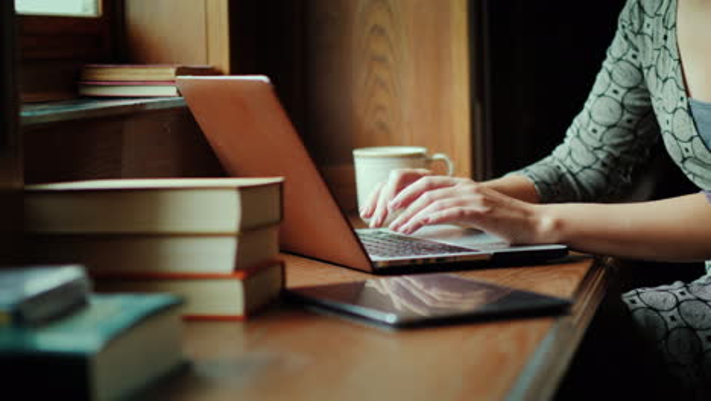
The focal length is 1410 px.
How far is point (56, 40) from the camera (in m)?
1.623
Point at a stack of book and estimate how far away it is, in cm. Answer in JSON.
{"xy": [167, 239], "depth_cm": 113.7}
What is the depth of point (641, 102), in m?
1.786
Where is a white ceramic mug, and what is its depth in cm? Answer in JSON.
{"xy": [388, 163], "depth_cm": 163.8}
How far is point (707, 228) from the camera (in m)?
1.477
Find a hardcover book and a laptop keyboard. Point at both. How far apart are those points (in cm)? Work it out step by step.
Hardcover book: at (152, 205), depth: about 113.6 cm
Laptop keyboard: at (403, 245), depth: about 139.0 cm
Difference across the image: about 21.4 cm
Depth difference = 139.0 - 113.6 = 25.4 cm
Distance = sqrt(difference across the image^2 + depth difference^2) = sqrt(21.4^2 + 25.4^2) = 33.2 cm
